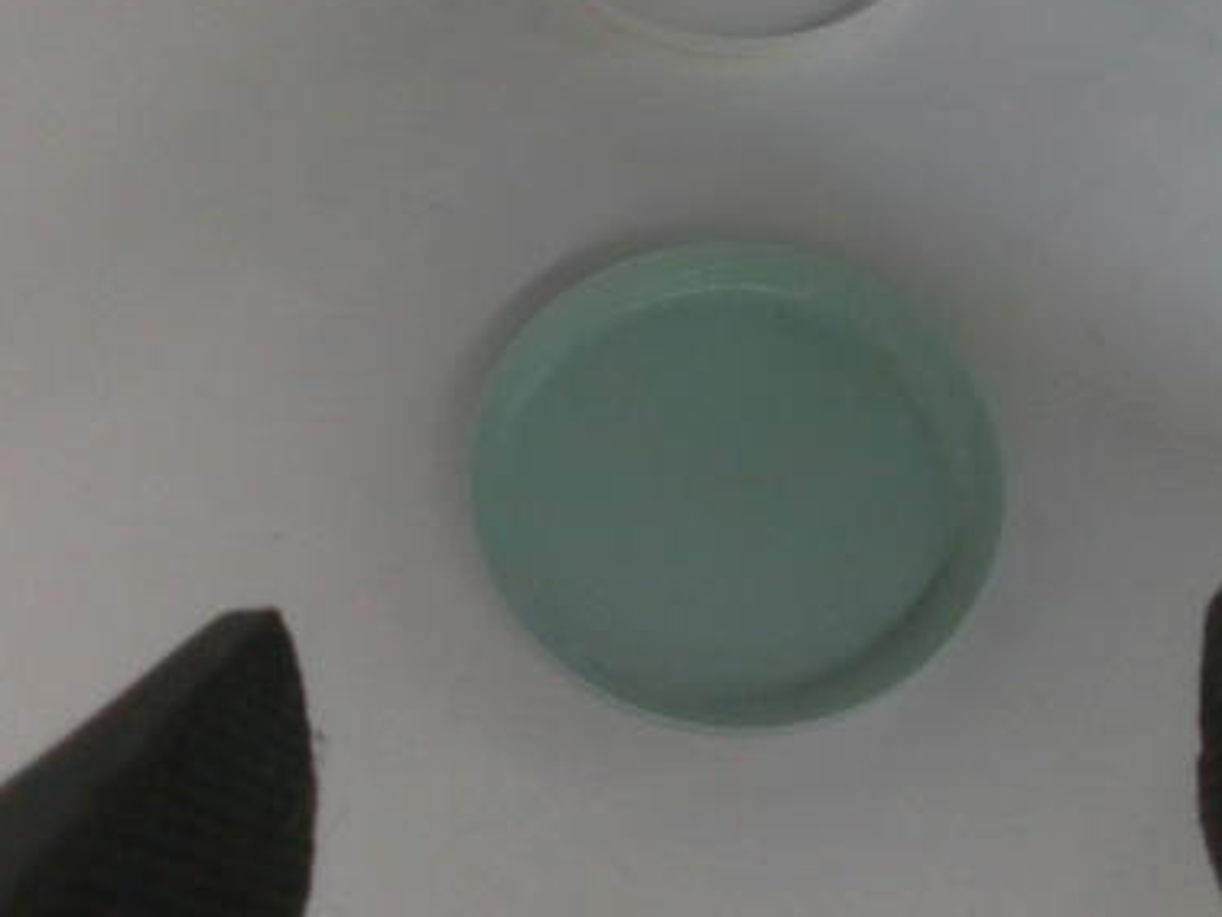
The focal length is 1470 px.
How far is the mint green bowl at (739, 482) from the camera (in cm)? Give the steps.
Real span ≈ 18.9 cm
Edge pixels: (472, 486), (999, 486)
Span in pixels = 999 - 472 = 527 px
Depth = focal length * real span / span in pixels = 1470 * 18.9 / 527 = 52.7 cm
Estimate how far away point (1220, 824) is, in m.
0.12
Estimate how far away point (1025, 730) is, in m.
0.49
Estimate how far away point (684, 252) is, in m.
0.58
